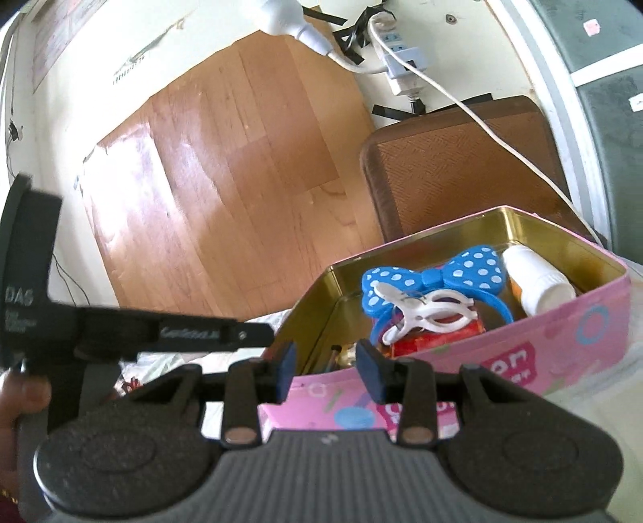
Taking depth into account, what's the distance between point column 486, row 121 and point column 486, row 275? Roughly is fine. That's roughly 0.31 meters.
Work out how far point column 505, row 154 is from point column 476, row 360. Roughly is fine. Roughly 0.42 meters.
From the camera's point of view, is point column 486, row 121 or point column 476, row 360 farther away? It's point column 486, row 121.
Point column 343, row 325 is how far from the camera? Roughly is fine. Approximately 0.41 meters.
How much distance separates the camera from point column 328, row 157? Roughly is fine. That's 0.48 meters.
